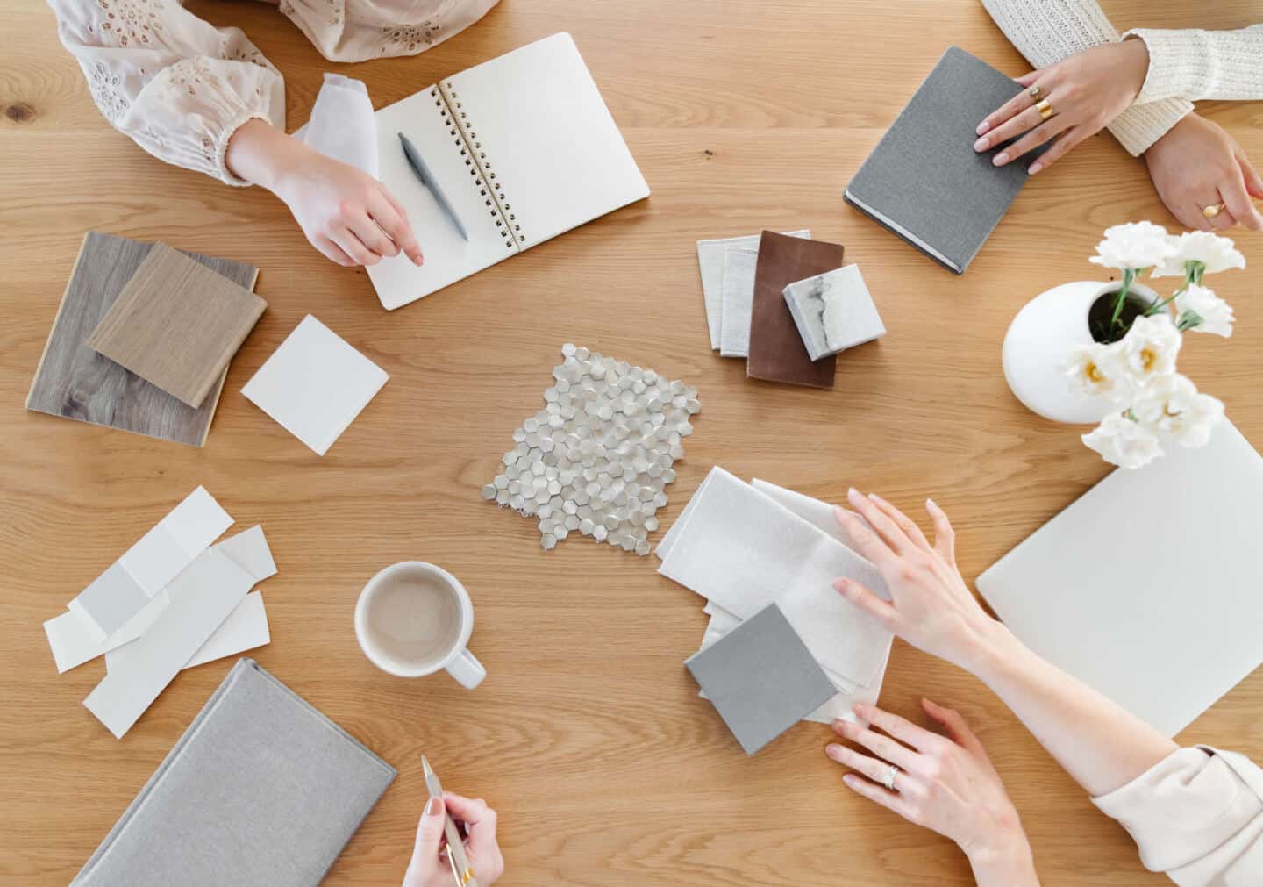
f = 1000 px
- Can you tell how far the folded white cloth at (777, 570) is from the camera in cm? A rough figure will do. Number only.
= 79
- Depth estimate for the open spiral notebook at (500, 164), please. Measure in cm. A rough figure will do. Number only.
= 85
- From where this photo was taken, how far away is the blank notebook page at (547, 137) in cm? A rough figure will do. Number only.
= 86
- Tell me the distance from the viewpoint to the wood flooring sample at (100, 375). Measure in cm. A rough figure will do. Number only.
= 81
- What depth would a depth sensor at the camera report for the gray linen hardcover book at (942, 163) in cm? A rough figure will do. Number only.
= 84
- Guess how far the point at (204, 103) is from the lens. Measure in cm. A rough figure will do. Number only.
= 79
